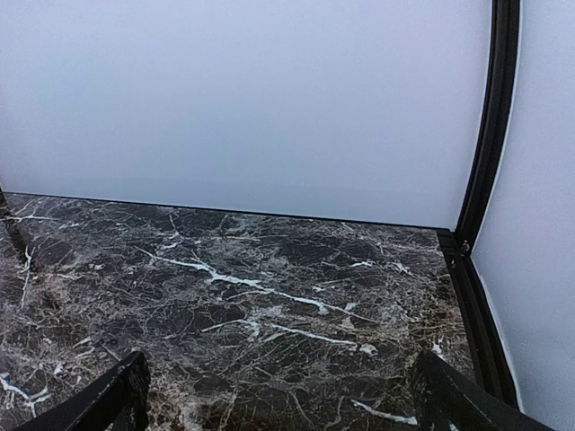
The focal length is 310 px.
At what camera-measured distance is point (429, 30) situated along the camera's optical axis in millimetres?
320

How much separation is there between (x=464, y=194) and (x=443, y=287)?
0.185m

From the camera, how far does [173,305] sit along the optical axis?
1.018ft

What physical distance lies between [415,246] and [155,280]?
0.338m

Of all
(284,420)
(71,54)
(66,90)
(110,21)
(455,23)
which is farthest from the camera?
(66,90)

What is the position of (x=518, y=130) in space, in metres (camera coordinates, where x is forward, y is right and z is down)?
(0.306, 0.312, -0.111)

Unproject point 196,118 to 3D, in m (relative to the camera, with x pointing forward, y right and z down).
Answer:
(0.452, -0.129, -0.151)

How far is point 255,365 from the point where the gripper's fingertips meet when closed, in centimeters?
17.5

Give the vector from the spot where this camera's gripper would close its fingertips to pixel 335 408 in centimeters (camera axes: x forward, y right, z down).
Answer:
(11.5, 4.4, 10.0)

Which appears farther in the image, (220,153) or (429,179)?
(220,153)

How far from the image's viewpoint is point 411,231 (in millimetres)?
417

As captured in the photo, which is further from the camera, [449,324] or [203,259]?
[203,259]

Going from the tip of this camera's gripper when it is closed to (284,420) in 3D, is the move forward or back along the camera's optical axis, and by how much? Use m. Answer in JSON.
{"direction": "forward", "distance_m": 0.108}

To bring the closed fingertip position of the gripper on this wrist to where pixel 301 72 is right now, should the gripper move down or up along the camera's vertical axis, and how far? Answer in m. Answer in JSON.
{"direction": "up", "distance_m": 0.248}

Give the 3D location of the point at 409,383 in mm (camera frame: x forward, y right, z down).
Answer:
(220, 111, 143)

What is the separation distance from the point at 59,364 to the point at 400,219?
1.632 feet

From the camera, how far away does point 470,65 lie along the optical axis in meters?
0.327

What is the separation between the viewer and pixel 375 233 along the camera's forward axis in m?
0.417

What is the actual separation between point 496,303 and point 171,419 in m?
0.405

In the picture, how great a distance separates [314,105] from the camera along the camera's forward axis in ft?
1.340

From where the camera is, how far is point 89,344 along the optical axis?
257mm

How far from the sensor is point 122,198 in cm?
56.4

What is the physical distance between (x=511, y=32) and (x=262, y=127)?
0.381 metres

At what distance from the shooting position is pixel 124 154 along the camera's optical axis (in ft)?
1.679

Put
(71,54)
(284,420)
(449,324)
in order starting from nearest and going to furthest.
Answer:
(284,420), (449,324), (71,54)

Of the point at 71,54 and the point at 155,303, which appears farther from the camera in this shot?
the point at 71,54

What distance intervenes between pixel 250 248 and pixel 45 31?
0.589 metres
